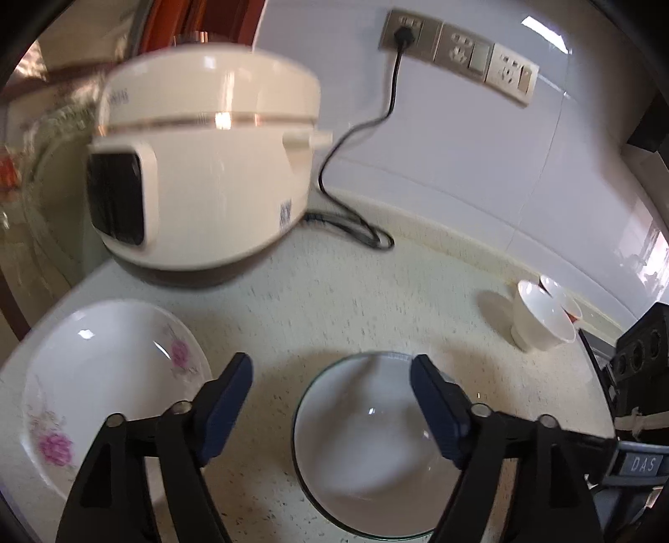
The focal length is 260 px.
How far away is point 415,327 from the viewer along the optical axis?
260mm

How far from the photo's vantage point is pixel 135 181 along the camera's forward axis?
0.127m

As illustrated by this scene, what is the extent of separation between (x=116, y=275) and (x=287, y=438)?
0.821 feet

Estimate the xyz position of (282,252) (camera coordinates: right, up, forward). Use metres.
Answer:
(-0.061, 0.041, 0.316)

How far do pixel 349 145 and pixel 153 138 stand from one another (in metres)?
0.326

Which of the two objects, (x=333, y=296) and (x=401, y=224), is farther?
(x=401, y=224)

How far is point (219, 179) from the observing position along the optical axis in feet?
0.526

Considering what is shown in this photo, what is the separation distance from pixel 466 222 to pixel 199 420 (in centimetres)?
46.1

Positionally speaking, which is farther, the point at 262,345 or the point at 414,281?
the point at 414,281

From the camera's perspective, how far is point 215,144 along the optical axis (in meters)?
0.142

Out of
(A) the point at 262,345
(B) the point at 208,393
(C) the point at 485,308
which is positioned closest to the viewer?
(B) the point at 208,393

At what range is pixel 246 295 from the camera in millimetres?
244

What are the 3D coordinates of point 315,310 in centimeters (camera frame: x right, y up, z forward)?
(-1.5, -2.5, 24.9)

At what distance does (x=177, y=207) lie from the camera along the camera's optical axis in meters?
0.153

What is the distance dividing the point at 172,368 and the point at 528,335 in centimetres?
35.6

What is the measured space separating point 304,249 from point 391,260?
0.410 feet

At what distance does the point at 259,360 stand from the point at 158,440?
0.140 meters

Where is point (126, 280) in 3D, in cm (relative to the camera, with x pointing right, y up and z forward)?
(-22.2, 0.5, 21.4)

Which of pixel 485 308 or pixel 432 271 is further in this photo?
pixel 432 271

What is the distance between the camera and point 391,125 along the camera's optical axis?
1.122ft

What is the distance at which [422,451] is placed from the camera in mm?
146

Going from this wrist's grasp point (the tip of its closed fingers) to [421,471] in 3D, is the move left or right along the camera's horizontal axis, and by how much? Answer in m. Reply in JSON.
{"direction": "right", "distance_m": 0.062}

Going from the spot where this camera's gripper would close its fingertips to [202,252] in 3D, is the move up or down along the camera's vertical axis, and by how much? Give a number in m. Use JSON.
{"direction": "up", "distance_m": 0.060}

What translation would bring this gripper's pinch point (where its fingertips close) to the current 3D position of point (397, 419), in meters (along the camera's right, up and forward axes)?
(0.048, -0.061, 0.030)

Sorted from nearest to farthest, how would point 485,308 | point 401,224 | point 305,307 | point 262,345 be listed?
point 262,345, point 305,307, point 485,308, point 401,224

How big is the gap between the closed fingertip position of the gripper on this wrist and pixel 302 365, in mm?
76

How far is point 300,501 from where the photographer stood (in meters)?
0.115
